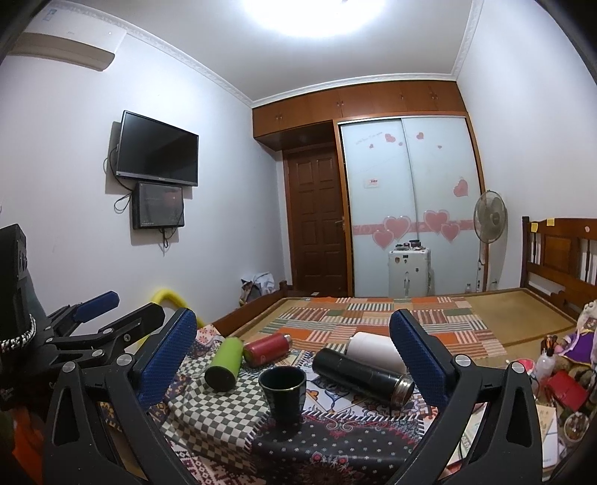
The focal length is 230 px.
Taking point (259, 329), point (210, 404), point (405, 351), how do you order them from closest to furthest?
point (405, 351) < point (210, 404) < point (259, 329)

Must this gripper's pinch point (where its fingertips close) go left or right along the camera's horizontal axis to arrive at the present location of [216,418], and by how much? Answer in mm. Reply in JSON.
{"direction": "left", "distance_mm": 132}

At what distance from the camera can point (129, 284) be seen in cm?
114.2

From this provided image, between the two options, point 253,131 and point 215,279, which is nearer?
point 215,279

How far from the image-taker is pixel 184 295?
5.169 ft

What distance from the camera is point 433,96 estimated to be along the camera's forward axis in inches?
69.37

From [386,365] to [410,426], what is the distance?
0.464ft

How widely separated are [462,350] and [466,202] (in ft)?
5.975

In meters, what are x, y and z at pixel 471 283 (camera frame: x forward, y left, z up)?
(1.848, -1.865, -0.376)

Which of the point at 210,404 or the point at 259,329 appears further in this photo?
the point at 259,329

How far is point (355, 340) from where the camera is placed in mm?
447

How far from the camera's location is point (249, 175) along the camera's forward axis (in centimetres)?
253.8

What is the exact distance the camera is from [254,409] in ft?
1.119

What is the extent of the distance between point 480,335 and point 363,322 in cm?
62.5

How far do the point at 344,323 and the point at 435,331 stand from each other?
485 mm

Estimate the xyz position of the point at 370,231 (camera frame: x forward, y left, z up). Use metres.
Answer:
(2.283, -0.804, 0.166)

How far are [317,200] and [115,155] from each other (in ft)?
8.189

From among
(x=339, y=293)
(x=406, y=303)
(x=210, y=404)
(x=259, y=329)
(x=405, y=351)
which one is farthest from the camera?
(x=339, y=293)

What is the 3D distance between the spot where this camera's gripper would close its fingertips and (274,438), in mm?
291

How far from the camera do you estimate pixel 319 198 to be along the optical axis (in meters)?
3.060

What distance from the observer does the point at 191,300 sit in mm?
1641

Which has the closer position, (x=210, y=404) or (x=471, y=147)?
(x=210, y=404)

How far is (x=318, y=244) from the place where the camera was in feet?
10.270

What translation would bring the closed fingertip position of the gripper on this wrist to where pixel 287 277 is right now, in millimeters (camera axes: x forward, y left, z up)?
(3219, 69, -391)

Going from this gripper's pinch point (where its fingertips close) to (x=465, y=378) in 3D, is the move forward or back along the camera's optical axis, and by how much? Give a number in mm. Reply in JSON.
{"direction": "back", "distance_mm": 73}

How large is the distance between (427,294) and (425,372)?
80.53 inches

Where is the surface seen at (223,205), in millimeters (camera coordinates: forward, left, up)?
(2091, 649, 395)
